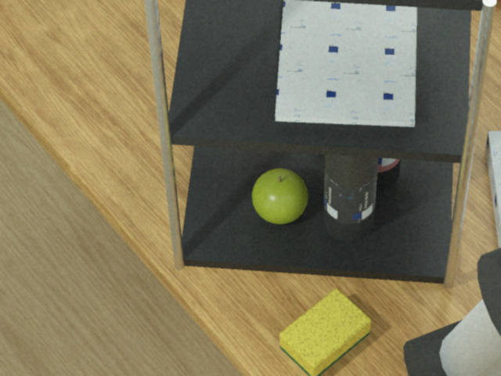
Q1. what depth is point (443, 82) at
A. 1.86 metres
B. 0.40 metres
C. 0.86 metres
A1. A

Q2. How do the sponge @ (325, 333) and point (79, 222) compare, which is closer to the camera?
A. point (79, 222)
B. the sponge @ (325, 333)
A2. B

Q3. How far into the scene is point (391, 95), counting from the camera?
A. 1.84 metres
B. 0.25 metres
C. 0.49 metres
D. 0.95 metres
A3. A

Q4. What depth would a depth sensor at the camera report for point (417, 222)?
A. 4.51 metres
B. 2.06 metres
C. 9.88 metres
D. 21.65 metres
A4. B

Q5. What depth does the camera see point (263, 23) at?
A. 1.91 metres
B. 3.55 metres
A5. A

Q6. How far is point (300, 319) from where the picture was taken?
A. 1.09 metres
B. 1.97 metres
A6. B

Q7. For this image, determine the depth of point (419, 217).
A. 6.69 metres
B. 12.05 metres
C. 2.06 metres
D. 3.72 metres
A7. C

